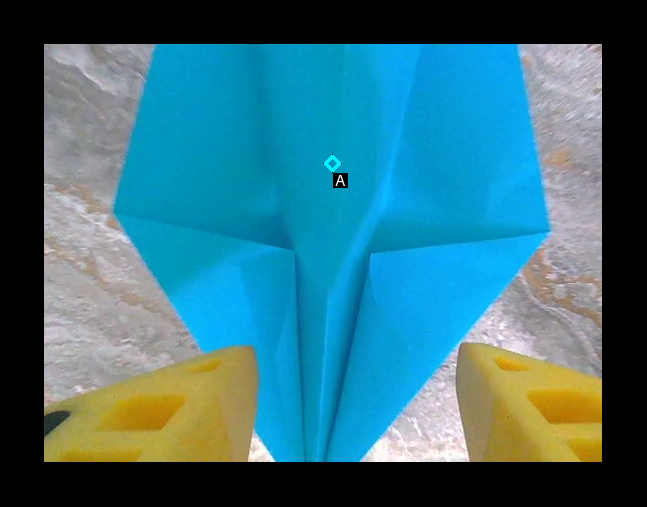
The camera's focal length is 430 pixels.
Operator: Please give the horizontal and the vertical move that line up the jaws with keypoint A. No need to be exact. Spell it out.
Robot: Left by one centimetre, up by three centimetres
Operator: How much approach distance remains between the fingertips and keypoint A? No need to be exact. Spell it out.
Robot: Four centimetres
